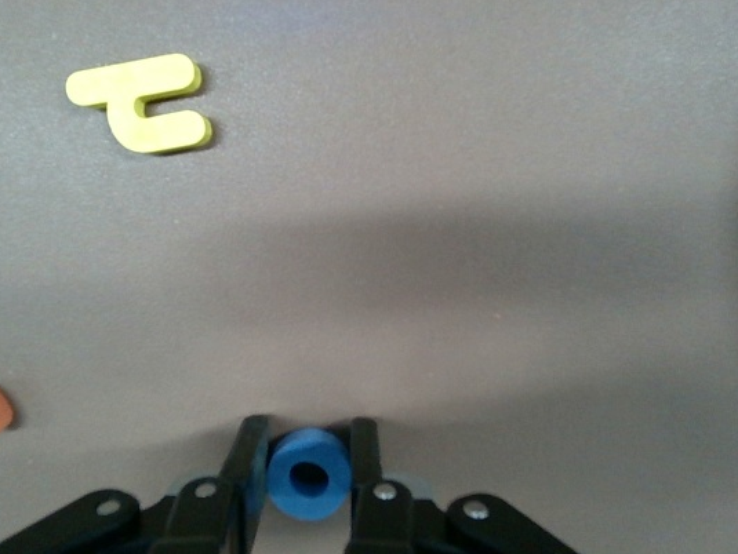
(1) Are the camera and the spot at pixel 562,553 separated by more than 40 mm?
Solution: yes
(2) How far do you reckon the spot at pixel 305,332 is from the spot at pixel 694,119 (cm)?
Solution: 12.3 cm
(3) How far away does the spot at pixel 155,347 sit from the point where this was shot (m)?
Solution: 0.153 m
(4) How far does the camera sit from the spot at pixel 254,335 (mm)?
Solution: 153 mm
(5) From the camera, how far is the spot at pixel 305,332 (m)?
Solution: 0.153 m
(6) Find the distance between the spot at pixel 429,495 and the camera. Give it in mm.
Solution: 162 mm
